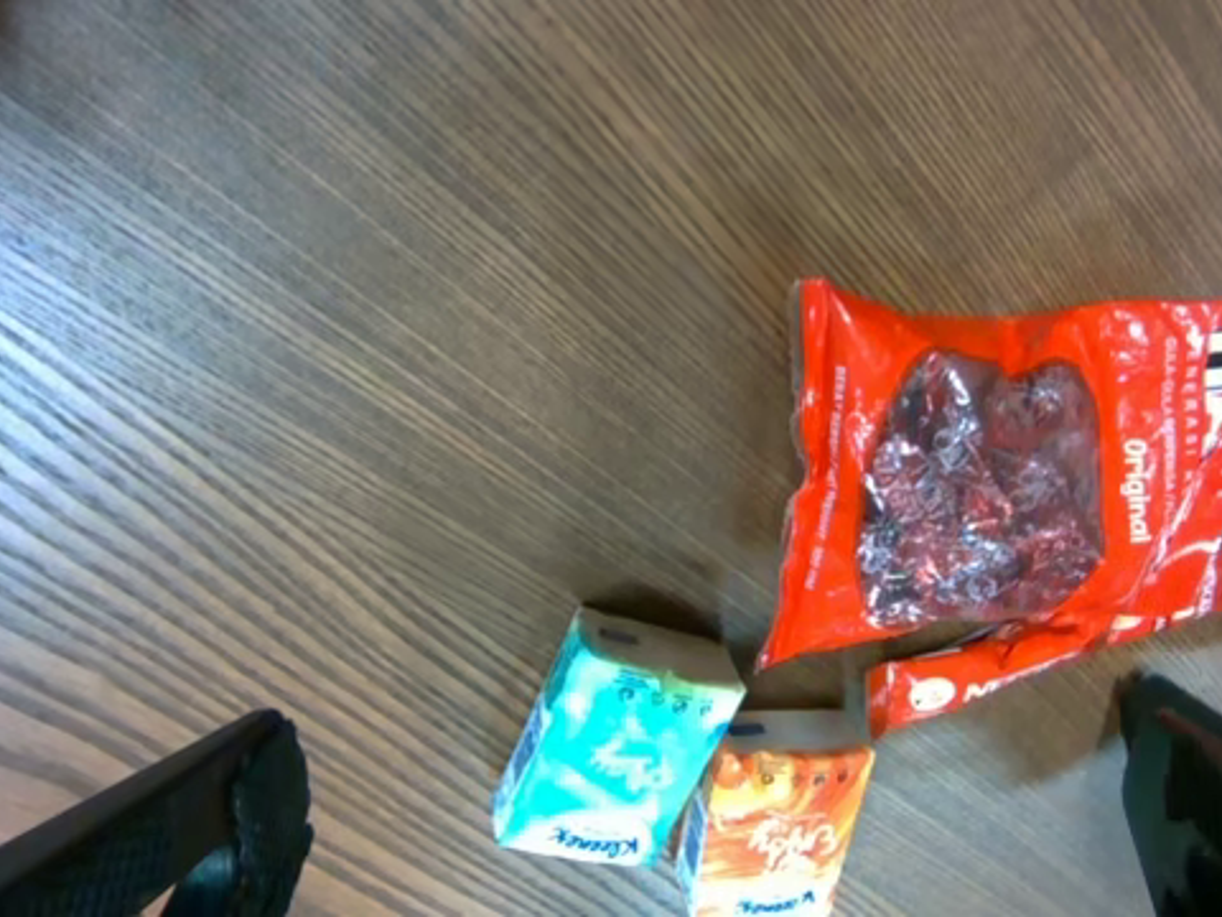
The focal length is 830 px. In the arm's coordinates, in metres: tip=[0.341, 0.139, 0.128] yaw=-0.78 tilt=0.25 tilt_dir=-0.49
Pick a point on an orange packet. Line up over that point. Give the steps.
Orange packet: at (767, 831)
Where the gripper would land: (589, 393)
Offset right in the picture ≈ 0.047 m
Offset up in the picture ≈ -0.142 m
Picture right, in the arm's axes = (cos(yaw), sin(yaw)) = (cos(-0.78), sin(-0.78)) = (0.711, -0.703)
Picture up, in the arm's axes = (-sin(yaw), cos(yaw)) = (0.703, 0.711)
Move = offset right × picture right + offset up × picture up = 0.047 × (0.711, -0.703) + (-0.142) × (0.703, 0.711) = (-0.066, -0.134) m
Target = tip + move = (0.341, 0.139) + (-0.066, -0.134) = (0.275, 0.005) m
Length of the move = √((-0.066)² + (-0.134)²) = 0.149 m
Lined up already (within 0.02 m)? 0.149 ≥ 0.02, so no
